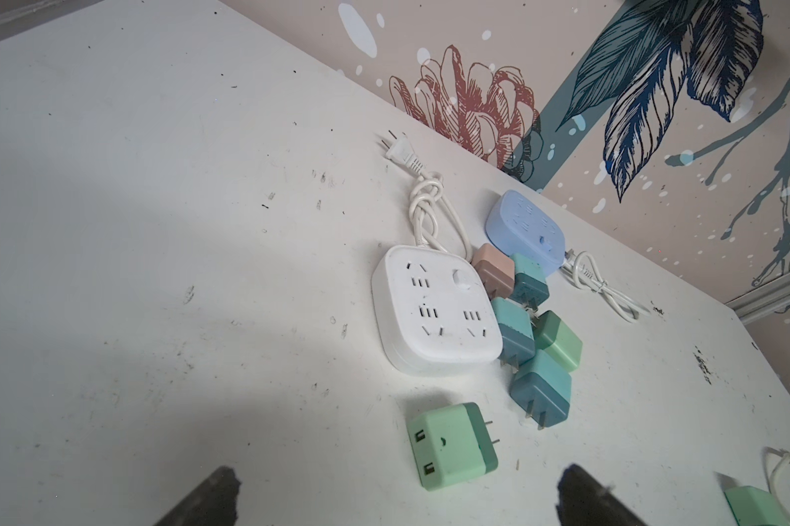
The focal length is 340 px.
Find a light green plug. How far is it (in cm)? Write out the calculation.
Position in the image: (453, 445)
Edge pixels: (414, 455), (488, 434)
Apparent size = √((488 - 414)² + (455 - 434)²) = 77 px
Actual size ≈ 4.9 cm
Depth = focal length × actual size / apparent size = 340 × 4.9 / 77 = 21.6 cm
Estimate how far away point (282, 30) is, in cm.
44.0
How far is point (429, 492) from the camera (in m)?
0.207
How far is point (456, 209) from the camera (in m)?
0.404
